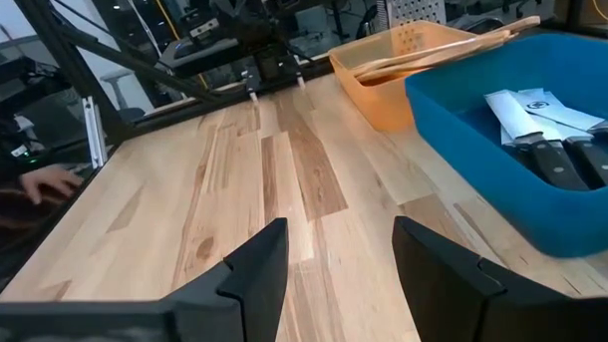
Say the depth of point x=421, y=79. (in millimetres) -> 386 millimetres
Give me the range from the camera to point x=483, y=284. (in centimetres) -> 6 centimetres
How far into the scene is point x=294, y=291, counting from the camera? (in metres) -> 0.26 metres
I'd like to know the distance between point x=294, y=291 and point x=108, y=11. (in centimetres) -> 394 centimetres
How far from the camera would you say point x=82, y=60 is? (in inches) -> 25 inches
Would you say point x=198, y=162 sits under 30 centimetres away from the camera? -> Nope
